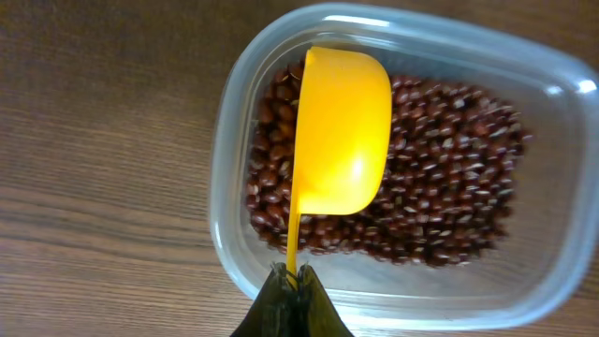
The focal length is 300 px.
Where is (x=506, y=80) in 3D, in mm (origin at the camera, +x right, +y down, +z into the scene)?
(90, -37, 130)

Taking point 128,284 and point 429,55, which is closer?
point 429,55

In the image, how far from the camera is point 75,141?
0.537 feet

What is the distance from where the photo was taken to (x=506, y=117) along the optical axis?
0.479 feet

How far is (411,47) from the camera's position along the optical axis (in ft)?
0.39

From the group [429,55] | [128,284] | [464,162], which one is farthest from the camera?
[128,284]

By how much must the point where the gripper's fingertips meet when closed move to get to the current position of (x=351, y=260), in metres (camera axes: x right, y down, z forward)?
(0.030, 0.017, 0.074)

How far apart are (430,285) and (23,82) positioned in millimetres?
237

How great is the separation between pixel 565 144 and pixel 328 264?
0.12 meters

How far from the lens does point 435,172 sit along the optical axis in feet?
0.50

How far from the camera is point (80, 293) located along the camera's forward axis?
17.2 centimetres

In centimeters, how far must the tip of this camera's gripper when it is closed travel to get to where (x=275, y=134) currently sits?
6.1

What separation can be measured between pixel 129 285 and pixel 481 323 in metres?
0.18

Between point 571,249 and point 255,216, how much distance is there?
13.7cm

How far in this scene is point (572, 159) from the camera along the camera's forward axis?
5.20 inches

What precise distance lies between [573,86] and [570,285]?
0.273 ft

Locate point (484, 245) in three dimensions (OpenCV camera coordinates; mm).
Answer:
(98, 41, 158)

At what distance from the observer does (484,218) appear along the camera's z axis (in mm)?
156

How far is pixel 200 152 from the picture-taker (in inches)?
6.86

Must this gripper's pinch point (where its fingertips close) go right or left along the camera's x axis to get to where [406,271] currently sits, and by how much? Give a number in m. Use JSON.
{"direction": "right", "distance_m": 0.058}

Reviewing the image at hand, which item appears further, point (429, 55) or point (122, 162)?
point (122, 162)

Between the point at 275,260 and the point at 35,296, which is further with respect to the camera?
the point at 35,296

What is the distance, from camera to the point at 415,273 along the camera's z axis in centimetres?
15.9

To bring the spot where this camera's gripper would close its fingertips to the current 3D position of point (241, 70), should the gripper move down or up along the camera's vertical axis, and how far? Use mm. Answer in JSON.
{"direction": "up", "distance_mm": 67}

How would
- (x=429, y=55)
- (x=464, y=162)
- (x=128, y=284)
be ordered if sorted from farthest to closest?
(x=128, y=284), (x=464, y=162), (x=429, y=55)

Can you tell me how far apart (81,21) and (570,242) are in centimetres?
25.8

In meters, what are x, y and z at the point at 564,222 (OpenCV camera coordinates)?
(0.118, 0.024, 0.133)
